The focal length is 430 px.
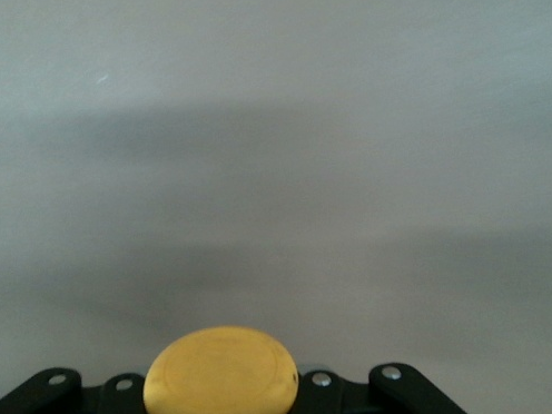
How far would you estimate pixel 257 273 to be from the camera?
0.271 metres

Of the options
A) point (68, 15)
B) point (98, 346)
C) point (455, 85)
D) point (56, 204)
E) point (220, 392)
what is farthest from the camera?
point (98, 346)

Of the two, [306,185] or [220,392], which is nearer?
[220,392]

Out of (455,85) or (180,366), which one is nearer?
(180,366)

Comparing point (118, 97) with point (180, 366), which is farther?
point (118, 97)

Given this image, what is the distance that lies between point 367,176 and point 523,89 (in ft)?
0.296

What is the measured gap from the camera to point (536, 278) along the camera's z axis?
0.805 feet

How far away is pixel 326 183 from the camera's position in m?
0.250

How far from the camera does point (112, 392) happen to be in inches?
4.31

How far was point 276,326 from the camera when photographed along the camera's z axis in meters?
0.278

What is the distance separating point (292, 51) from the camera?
23.4 cm

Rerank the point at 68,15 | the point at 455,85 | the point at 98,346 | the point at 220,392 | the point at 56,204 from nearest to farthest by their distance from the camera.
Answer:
1. the point at 220,392
2. the point at 455,85
3. the point at 68,15
4. the point at 56,204
5. the point at 98,346

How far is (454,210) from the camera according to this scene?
0.797 feet

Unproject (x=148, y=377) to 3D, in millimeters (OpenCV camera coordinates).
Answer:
(-32, 43, 108)

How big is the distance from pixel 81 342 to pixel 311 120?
0.728 feet

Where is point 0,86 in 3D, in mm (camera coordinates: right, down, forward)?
(-176, -77, 264)

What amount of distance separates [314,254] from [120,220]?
0.126 meters

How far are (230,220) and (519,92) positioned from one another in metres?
0.173

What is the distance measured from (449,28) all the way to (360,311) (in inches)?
6.57

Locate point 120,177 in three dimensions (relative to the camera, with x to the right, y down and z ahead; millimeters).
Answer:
(-98, -19, 269)

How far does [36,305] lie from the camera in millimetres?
299

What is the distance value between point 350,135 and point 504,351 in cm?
15.7

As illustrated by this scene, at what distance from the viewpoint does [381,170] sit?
24.4 centimetres
